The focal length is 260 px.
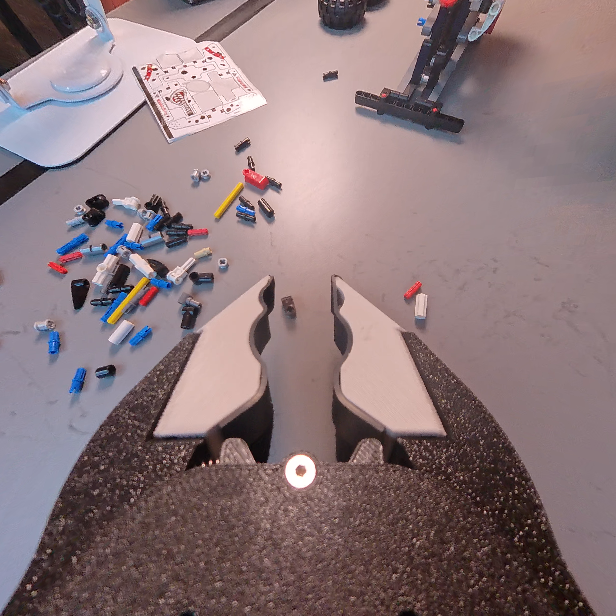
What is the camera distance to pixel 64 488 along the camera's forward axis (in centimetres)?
13.8

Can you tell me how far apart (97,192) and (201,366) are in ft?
0.80

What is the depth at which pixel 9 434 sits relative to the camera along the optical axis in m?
0.16

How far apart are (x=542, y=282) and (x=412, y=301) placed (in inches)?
3.66

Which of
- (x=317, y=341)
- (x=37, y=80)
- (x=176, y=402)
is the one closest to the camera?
(x=176, y=402)

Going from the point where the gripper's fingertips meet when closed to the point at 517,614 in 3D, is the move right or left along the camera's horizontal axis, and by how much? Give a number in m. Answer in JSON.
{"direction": "right", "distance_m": 0.030}

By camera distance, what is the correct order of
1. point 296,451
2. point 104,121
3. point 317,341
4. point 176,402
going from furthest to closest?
point 104,121, point 317,341, point 296,451, point 176,402

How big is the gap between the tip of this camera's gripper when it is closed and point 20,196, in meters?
0.28

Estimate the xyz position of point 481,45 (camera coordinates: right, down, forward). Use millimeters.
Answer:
(192, -291, 286)

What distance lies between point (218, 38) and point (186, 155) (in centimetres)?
19.4

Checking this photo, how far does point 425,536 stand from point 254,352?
0.06 metres

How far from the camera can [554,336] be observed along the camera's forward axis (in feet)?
0.55

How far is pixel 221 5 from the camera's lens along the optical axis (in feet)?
1.12

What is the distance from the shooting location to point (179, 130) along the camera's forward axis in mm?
252

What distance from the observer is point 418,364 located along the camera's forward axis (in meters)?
0.08

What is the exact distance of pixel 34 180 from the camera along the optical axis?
0.24m

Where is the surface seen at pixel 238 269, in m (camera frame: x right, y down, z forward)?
(-0.053, -0.030, 0.196)

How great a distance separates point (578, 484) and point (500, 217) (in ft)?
0.58

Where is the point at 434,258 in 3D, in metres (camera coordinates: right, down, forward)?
(0.095, -0.037, 0.193)

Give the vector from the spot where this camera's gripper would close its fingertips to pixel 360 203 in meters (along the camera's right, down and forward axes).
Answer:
(0.043, -0.073, 0.062)

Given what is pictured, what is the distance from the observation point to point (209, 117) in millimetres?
258

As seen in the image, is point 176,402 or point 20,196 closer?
point 176,402

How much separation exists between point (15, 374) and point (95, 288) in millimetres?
72

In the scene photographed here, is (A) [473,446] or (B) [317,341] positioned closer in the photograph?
(A) [473,446]

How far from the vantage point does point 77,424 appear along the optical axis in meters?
0.16

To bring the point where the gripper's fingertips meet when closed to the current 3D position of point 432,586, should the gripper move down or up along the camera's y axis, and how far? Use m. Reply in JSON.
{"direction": "down", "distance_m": 0.056}

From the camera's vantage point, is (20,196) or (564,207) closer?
(564,207)
